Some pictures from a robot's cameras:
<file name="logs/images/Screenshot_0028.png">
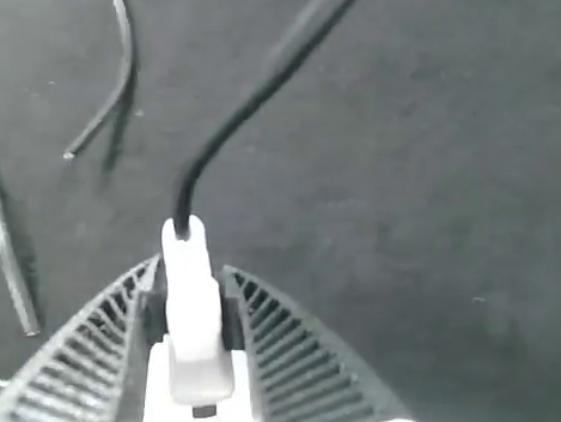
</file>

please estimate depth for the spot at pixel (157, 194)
About 18.9 centimetres.
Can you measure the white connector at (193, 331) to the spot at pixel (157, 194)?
The distance is about 8.2 centimetres.
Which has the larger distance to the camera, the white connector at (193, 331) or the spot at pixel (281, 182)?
That's the spot at pixel (281, 182).
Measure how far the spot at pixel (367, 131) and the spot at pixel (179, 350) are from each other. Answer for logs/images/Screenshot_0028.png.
Somewhere around 10.1 centimetres.
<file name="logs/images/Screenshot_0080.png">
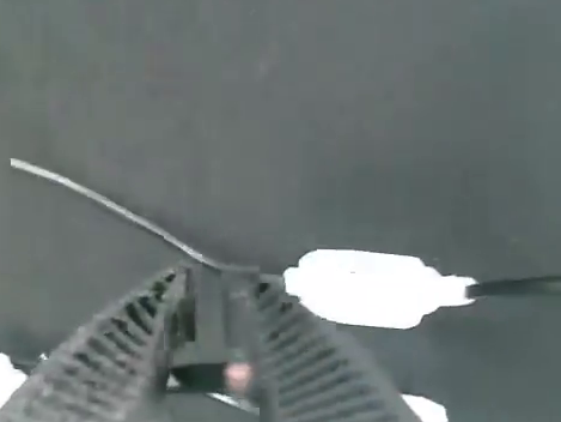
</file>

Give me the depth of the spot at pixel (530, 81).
Close to 27.6 centimetres.
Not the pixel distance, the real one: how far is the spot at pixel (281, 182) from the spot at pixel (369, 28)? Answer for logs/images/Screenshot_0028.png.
It's about 6.8 centimetres.
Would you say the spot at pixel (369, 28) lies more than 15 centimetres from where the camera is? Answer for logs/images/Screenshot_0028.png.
yes
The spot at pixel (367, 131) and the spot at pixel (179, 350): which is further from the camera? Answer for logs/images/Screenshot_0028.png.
Farther: the spot at pixel (367, 131)
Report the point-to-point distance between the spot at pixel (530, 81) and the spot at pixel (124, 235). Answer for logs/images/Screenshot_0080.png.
Close to 20.7 centimetres.
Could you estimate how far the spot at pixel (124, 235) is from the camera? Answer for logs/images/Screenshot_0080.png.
Its depth is about 23.5 centimetres.
